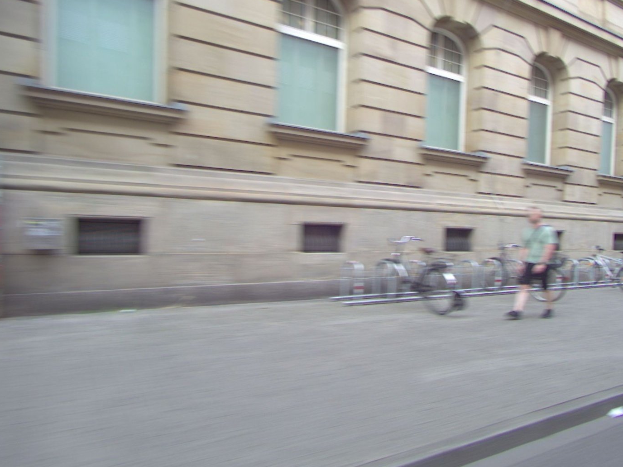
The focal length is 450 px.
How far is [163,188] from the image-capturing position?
6499mm

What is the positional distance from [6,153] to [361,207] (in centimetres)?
530

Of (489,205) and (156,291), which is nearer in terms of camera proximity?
(156,291)

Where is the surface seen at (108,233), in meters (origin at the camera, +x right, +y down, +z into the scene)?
(-2.87, 0.00, 6.46)

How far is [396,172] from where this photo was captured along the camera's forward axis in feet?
29.2

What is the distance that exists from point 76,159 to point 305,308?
3.73 m

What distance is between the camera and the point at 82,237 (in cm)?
626

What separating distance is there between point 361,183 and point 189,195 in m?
3.29

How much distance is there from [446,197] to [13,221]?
7.55 m

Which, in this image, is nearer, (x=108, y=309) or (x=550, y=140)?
(x=108, y=309)

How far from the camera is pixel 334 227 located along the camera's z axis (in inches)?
323

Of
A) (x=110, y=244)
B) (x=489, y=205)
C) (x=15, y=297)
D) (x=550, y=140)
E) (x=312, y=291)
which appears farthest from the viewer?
(x=550, y=140)

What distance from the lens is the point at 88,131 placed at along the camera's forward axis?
20.6 feet

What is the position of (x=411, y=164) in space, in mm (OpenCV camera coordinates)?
(2061, -1360, 9042)

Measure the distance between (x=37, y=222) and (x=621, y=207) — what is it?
48.2ft

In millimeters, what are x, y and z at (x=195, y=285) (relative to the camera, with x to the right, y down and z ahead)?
(-1711, 746, 6710)

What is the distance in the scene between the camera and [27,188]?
567 cm

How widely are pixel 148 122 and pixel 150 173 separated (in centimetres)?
71

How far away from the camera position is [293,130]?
24.9 ft

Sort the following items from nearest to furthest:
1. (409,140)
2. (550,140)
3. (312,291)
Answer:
(312,291), (409,140), (550,140)

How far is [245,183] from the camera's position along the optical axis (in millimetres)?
7192

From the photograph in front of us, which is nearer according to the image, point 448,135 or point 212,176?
point 212,176

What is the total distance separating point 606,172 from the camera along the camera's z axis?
12.5 m
